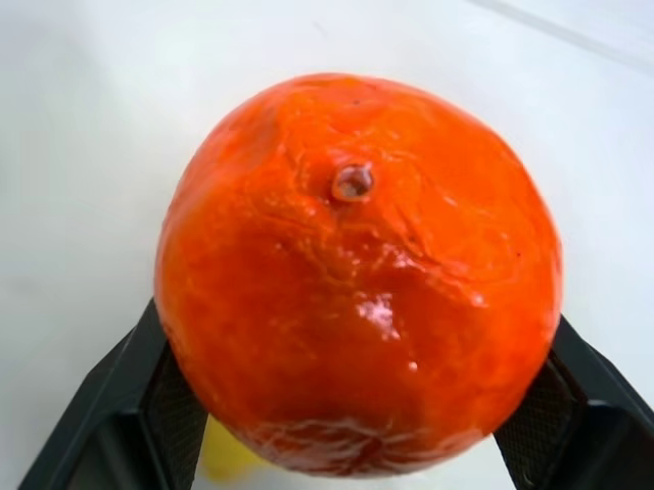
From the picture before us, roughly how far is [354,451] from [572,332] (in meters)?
0.04

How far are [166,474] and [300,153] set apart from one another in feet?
0.18

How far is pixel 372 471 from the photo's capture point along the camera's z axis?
60mm

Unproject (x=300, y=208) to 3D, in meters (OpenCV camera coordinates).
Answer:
(-0.003, -0.005, 0.053)

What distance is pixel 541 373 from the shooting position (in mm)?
66

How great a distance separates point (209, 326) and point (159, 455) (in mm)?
25

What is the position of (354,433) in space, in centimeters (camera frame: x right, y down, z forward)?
(0.4, 2.6, 5.5)

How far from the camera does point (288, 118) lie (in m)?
0.06

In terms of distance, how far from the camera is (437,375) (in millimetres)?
53

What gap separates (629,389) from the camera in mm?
59

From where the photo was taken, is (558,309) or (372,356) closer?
(372,356)

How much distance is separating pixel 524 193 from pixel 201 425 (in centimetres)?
7.2

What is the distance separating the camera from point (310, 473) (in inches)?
2.45

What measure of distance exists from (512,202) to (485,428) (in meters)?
0.03

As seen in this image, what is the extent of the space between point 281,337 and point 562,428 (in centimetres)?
4.6

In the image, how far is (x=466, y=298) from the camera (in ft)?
0.17

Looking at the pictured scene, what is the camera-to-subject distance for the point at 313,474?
0.06m

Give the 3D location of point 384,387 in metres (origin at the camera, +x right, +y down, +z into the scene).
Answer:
(0.008, 0.019, 0.052)

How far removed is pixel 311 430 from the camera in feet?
0.18
